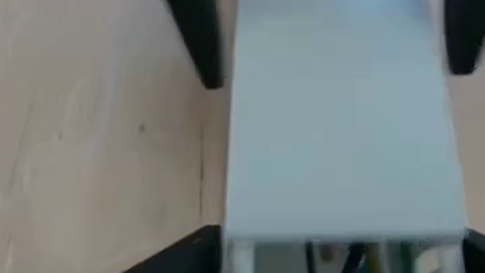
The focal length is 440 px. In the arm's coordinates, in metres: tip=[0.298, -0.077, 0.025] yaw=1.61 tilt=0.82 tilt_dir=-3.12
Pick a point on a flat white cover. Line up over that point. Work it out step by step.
Flat white cover: at (341, 129)
Where the gripper would land: (335, 249)
Error right in the picture ≈ 0.000 m
Error up in the picture ≈ 0.020 m
Picture right, in the arm's axes = (cos(yaw), sin(yaw)) = (cos(1.61), sin(1.61)) = (-0.039, 0.999)
Picture up, in the arm's axes = (-sin(yaw), cos(yaw)) = (-0.999, -0.039)
Move = error right · picture right + error up · picture up = 0.000 · (-0.039, 0.999) + 0.020 · (-0.999, -0.039) = (-0.020, -0.001) m
Target = tip + move = (0.298, -0.077) + (-0.020, -0.001) = (0.278, -0.078) m
Distance to move = √((-0.020)² + (-0.001)²) = 0.02002 m
Lined up already (within 0.02 m)? 0.02002 ≥ 0.02, so no
